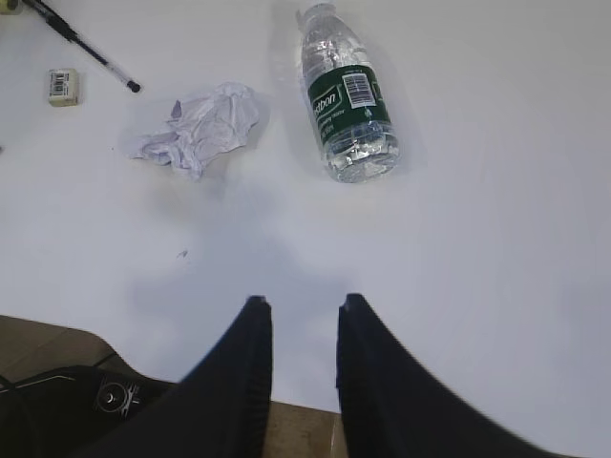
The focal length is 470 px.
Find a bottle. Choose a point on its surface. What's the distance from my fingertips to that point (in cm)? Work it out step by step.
Where the fingertips would meet: pixel (303, 309), depth ≈ 12.1 cm
Bottle: pixel (348, 109), depth ≈ 37.8 cm
Ahead = object depth - fingertip depth = 37.8 - 12.1 = 25.7 cm
Right of the fingertips ≈ 3.4 cm
Down from the fingertips ≈ -10.8 cm
Distance = √(ahead² + right² + down²) = √(25.7² + 3.4² + (-10.8)²) = 28.1 cm
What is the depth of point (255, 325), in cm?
9.8
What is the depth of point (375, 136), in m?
0.373
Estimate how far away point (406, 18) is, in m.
0.479
